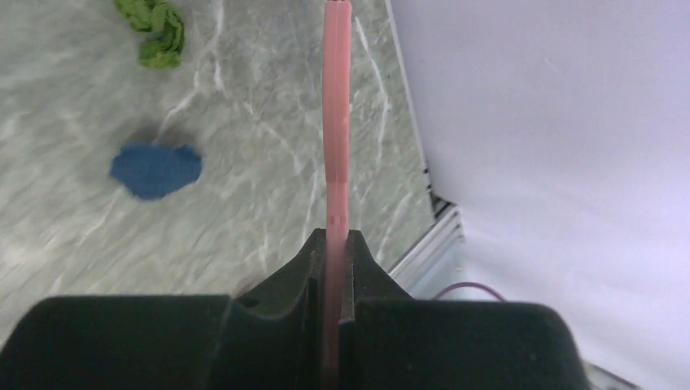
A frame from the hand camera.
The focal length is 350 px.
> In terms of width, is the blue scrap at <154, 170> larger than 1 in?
Yes.
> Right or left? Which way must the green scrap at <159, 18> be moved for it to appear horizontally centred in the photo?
right
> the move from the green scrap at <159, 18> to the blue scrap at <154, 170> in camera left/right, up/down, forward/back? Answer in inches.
0.6 left, then 3.5 down, then 0.8 forward
